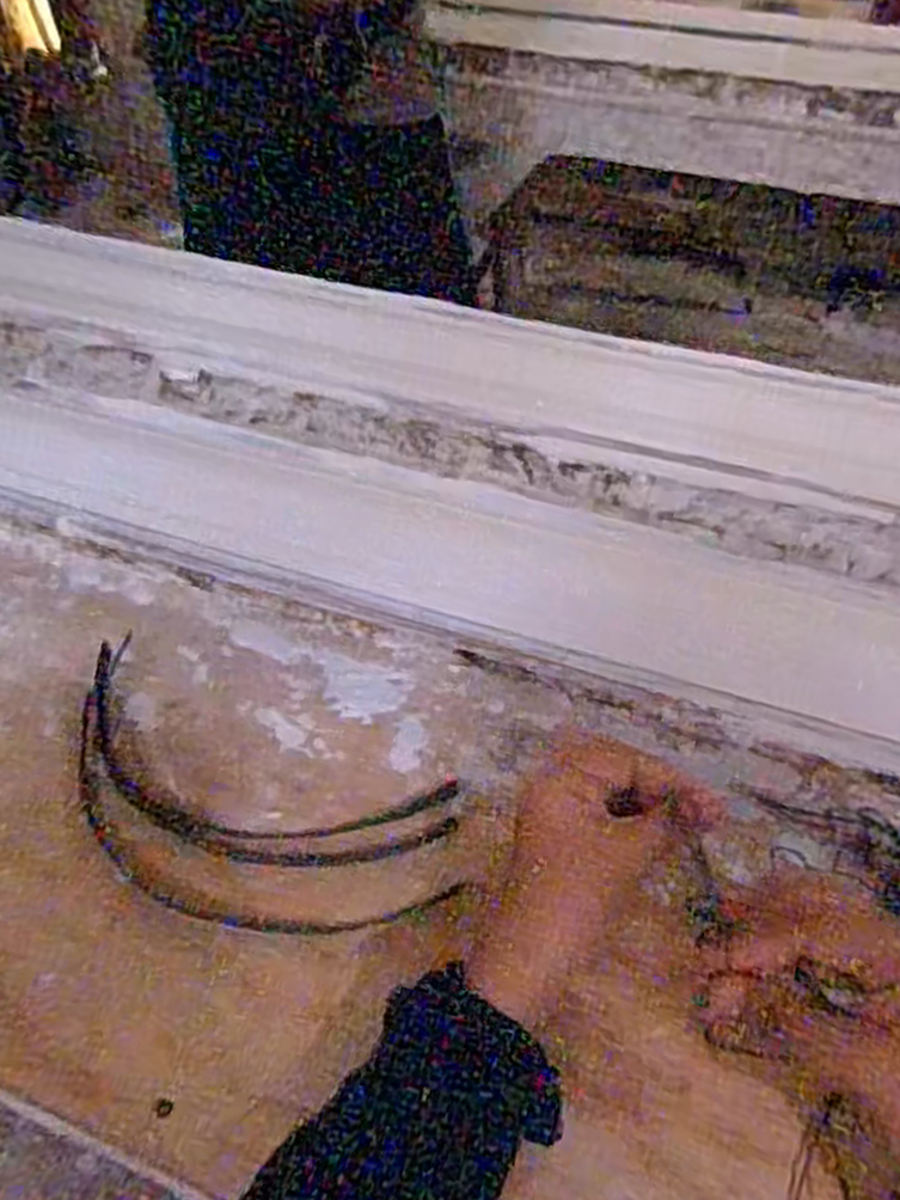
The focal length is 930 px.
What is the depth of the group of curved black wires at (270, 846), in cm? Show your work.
Edge pixels: (80, 714), (469, 884)
True size ~ 22.8 cm
Apparent size = sqrt((469 - 80)**2 + (884 - 714)**2) = 425 px
Depth = focal length * true size / apparent size = 930 * 22.8 / 425 = 49.9 cm
